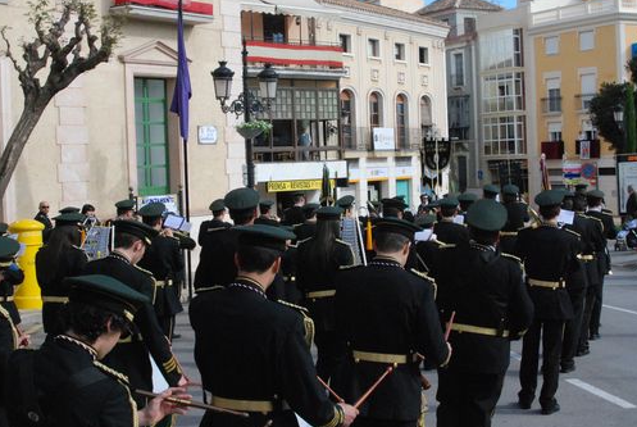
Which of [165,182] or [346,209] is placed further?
[165,182]

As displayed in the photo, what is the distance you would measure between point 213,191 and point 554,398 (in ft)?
50.2

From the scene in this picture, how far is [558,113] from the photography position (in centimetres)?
5864

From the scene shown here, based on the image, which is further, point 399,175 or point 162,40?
point 399,175

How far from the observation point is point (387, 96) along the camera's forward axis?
48.8 m

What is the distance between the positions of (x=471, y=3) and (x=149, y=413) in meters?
65.1

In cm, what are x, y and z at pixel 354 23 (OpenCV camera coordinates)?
(182, -963, 4628)

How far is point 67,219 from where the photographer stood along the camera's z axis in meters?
9.22

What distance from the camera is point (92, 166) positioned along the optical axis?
20396 mm

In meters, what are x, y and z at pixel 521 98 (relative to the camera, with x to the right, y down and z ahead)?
(13.49, -7.68, 60.60)

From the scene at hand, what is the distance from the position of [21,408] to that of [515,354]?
29.4ft

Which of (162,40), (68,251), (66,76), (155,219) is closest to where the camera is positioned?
(68,251)

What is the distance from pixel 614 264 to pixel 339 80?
838 inches

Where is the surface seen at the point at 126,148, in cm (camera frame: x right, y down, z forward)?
(-440, -150, 2103)

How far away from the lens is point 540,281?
898 centimetres

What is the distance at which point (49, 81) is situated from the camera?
1621cm

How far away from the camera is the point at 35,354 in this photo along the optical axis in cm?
363

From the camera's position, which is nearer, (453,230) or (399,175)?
(453,230)

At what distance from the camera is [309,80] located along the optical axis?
1633 inches

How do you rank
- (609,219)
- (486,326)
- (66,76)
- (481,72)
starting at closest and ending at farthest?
(486,326) < (609,219) < (66,76) < (481,72)

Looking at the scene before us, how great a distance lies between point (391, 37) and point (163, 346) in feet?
146

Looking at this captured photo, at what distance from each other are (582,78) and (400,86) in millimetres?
14207

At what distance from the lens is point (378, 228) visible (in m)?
5.81
